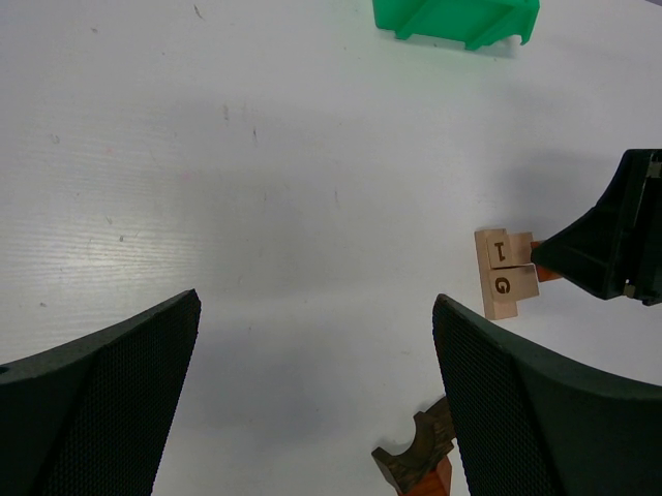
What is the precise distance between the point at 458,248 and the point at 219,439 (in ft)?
0.90

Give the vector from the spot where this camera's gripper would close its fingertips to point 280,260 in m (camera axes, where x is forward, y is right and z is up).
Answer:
(0.184, -0.034, 0.009)

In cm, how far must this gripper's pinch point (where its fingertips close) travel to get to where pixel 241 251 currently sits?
18.6

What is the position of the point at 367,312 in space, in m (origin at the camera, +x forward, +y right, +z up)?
(0.357, 0.034, -0.055)

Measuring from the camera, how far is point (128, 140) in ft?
0.99

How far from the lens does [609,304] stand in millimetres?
475

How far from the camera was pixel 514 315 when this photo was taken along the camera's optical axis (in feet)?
1.32

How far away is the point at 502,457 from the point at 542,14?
56.7cm

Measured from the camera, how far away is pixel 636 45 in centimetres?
55.3

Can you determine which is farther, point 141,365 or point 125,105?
point 125,105

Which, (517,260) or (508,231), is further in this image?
(508,231)

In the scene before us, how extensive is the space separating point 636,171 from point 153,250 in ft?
1.07

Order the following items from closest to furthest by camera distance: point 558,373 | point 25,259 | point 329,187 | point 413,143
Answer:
point 558,373 → point 25,259 → point 329,187 → point 413,143

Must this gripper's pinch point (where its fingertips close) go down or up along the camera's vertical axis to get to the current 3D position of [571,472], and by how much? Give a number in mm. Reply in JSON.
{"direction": "down", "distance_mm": 19}

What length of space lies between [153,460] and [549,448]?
10.1cm

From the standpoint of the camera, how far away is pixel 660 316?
50.8 centimetres

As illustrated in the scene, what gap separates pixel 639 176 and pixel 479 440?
0.757 ft

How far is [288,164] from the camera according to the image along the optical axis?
1.134 feet

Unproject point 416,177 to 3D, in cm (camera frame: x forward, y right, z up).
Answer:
(39.3, 8.4, 7.1)

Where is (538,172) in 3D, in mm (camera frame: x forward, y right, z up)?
(456, 237, 89)

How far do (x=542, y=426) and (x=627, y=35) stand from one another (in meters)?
0.69

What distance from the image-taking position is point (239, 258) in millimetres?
322

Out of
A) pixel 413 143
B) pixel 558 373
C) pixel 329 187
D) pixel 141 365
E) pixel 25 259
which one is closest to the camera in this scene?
pixel 558 373

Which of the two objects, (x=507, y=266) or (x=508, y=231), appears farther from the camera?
(x=508, y=231)

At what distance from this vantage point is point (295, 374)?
328 millimetres

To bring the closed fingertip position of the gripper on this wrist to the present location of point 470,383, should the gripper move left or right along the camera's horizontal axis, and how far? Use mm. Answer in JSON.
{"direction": "right", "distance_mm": 43}

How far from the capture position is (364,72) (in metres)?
0.39
